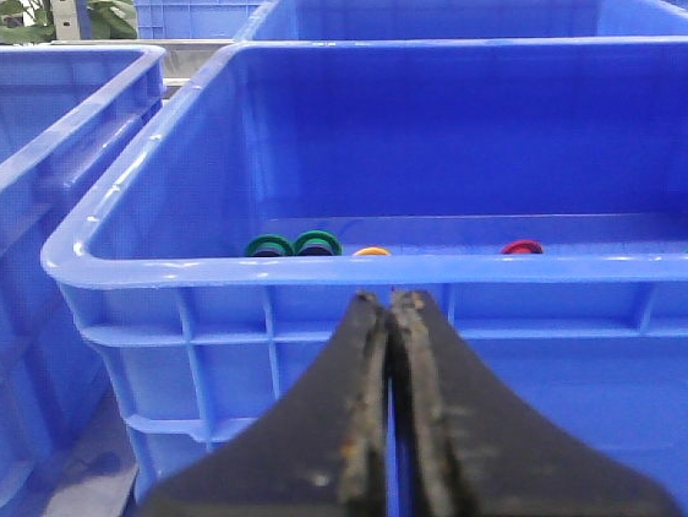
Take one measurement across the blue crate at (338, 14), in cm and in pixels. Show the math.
Real span: about 43.2 cm
Edge pixels: (253, 14), (683, 9)
Span in the image = sqrt((683 - 253)^2 + (14 - 9)^2) = 430 px
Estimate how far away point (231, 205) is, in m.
0.435
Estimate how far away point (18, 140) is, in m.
0.507
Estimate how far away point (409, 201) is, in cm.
54.1
